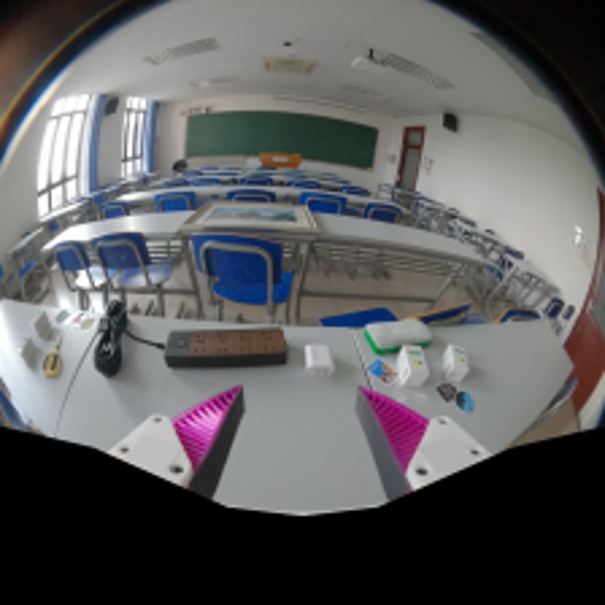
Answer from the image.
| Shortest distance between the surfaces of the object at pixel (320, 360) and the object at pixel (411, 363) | 0.133 m |
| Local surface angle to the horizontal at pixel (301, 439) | 0° |
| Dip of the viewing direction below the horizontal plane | 36° |
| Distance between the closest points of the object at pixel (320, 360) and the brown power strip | 0.037 m |
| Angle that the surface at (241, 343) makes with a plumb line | 88° |
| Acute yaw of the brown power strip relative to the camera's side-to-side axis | 12° |
